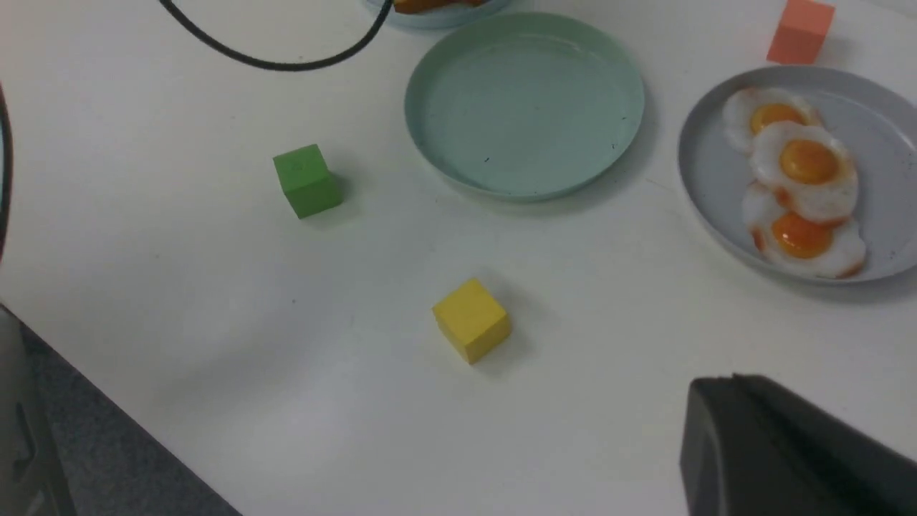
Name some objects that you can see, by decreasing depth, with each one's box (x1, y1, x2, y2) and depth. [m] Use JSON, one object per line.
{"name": "light blue plate", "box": [405, 13, 645, 201], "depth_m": 0.527}
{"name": "orange block", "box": [767, 0, 835, 64], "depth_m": 0.495}
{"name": "fried egg", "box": [723, 88, 822, 155], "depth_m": 0.493}
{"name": "gray plate", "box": [678, 66, 917, 284], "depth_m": 0.484}
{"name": "green cube", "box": [274, 145, 342, 219], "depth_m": 0.471}
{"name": "fried egg", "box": [750, 122, 858, 226], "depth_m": 0.451}
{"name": "fried egg", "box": [742, 182, 867, 279], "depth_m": 0.436}
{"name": "yellow cube", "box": [433, 279, 512, 364], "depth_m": 0.408}

